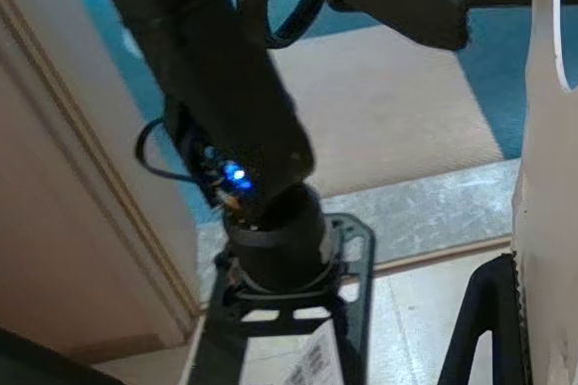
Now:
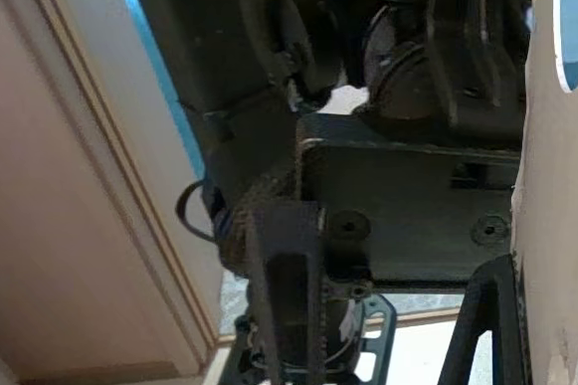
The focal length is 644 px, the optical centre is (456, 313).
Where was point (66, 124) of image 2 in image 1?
[17, 92]
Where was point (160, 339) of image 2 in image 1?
[142, 312]
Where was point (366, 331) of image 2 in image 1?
[347, 255]
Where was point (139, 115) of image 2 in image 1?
[92, 80]
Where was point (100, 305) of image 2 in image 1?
[77, 281]
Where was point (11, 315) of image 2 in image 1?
out of view
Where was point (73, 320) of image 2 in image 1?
[51, 300]
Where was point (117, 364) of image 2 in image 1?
[102, 341]
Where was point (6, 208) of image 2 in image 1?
out of view
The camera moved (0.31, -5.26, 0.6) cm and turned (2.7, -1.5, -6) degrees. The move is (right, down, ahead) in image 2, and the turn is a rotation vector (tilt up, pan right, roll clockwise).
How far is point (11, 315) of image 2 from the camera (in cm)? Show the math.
In image 1: out of view, so can't triangulate
Depth by eye ≈ 104.5 cm
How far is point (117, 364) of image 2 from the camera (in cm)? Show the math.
In image 1: (102, 341)
Lens distortion: small
With the camera's turn undone = (102, 341) rotated by (-2.7, 1.5, 6) degrees = (120, 335)
Shift in y = 335 - 364 = -29 px
Pixels from centre = 335 - 313 = 22 px
Depth = (focal length × move down - pixels from centre × move ahead) / shift = (644 × (-5.26) - 22 × 0.6) / (-29) = (-3387.44 - 13.2) / (-29) = -3400.64 / (-29) = 117.3 cm
